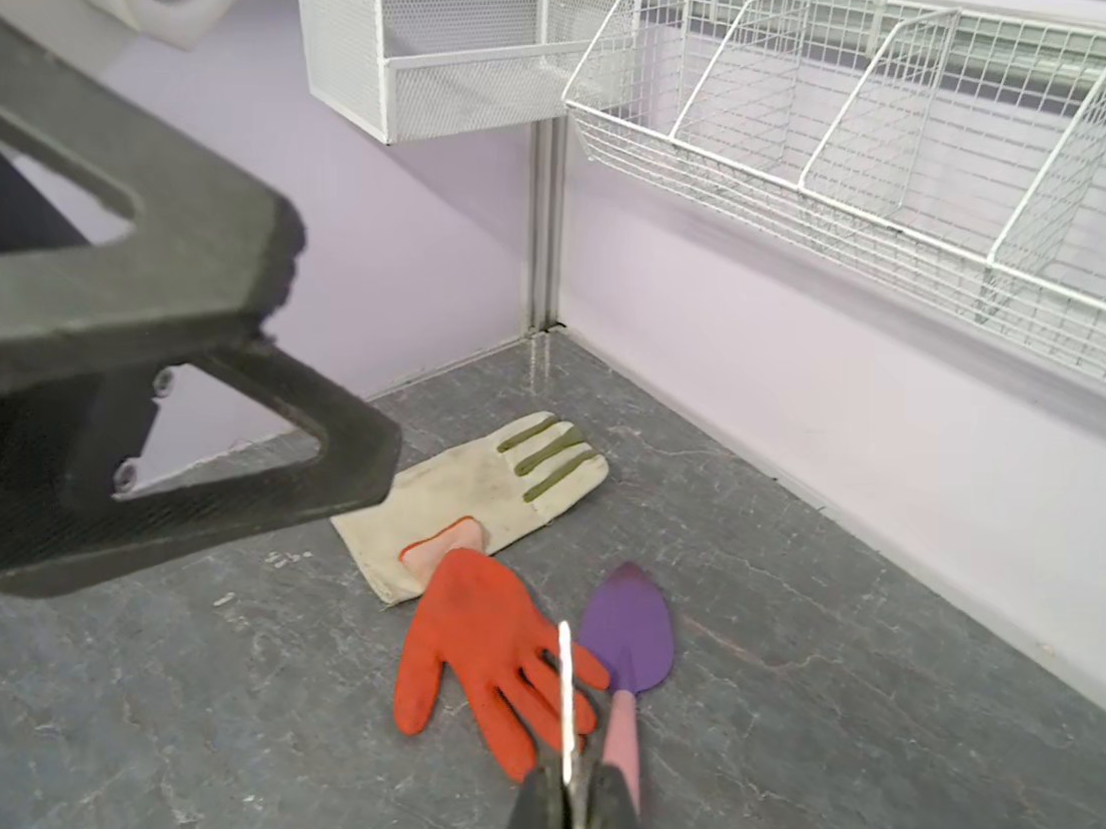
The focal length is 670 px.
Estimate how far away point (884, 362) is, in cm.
59.4
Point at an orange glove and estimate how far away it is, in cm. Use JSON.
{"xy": [484, 631], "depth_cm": 49.6}
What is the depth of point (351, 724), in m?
0.459
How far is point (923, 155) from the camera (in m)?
0.500
